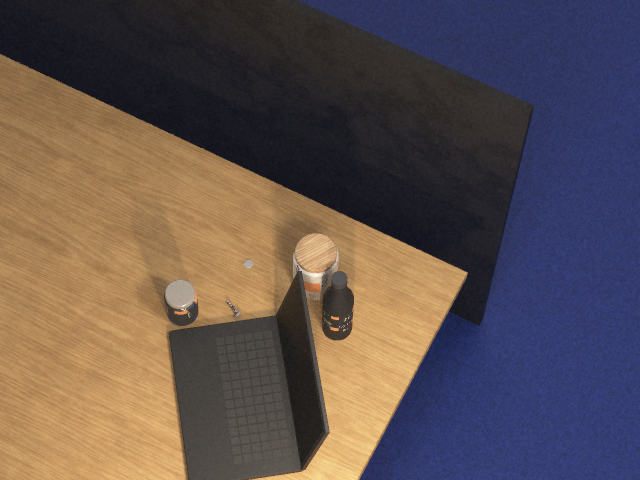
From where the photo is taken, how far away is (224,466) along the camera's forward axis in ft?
10.745

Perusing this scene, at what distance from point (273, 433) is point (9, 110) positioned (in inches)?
35.99

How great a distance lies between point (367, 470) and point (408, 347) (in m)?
0.626

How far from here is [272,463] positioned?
129.09 inches

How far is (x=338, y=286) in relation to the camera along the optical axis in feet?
10.519

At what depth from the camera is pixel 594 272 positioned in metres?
4.159

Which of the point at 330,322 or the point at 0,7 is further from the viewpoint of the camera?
the point at 0,7

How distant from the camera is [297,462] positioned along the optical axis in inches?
129.14

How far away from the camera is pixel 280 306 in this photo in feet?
11.076

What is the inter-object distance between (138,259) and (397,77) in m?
0.645

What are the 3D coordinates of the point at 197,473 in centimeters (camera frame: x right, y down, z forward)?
(-23.3, 44.3, 326.9)

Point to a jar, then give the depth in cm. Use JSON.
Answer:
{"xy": [315, 263], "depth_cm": 332.2}

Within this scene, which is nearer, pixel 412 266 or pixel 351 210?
pixel 412 266

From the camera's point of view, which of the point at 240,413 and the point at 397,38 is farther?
the point at 397,38

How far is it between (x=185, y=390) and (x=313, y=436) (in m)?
0.305

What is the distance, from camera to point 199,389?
3343mm

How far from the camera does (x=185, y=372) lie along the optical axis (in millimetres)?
3358

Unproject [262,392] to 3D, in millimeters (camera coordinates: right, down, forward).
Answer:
(-112, 296, 3341)
